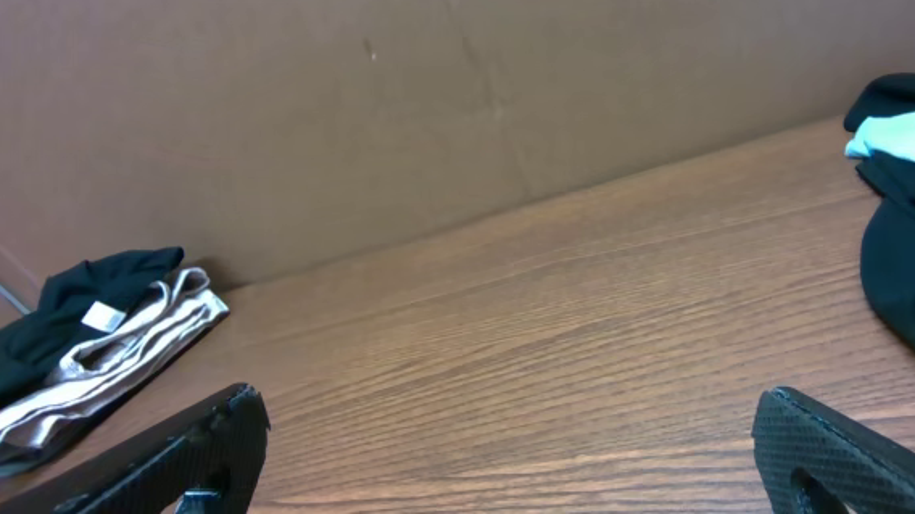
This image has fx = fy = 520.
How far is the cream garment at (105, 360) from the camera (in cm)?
57.0
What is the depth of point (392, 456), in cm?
36.0
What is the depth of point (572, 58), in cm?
55.4
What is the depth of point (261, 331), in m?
0.618
